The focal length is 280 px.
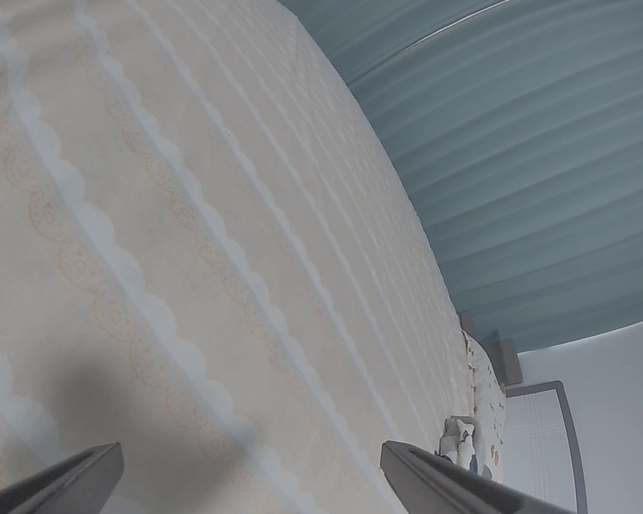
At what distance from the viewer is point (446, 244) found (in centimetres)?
146.8

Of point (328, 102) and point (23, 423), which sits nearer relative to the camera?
point (23, 423)

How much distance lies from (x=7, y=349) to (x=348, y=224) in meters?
0.378

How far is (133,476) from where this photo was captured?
79mm

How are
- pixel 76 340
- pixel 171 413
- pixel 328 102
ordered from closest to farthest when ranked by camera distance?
1. pixel 76 340
2. pixel 171 413
3. pixel 328 102

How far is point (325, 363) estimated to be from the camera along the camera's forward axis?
23.3 cm

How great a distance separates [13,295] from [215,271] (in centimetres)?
11.2

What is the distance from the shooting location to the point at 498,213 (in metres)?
1.326

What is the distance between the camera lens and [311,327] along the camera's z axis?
0.768 feet

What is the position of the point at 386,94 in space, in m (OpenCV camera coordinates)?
(0.328, -0.756, 1.277)

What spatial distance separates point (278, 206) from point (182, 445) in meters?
0.208

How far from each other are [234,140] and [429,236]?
1.388 metres

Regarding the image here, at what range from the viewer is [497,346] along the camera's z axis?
1.531 metres

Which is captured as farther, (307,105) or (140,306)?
(307,105)

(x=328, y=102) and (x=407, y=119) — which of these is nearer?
(x=328, y=102)

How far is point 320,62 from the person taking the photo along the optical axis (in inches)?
32.68

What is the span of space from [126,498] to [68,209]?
13.8cm

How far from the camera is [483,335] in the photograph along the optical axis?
5.388ft

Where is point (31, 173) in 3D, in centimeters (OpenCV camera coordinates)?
(-13.1, -4.8, 8.9)

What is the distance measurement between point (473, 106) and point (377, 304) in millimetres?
1257

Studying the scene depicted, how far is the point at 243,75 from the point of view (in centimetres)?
31.4

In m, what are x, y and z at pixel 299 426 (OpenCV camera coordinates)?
(-0.011, 0.120, 0.179)

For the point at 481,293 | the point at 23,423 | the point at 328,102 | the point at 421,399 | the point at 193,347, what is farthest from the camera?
the point at 481,293
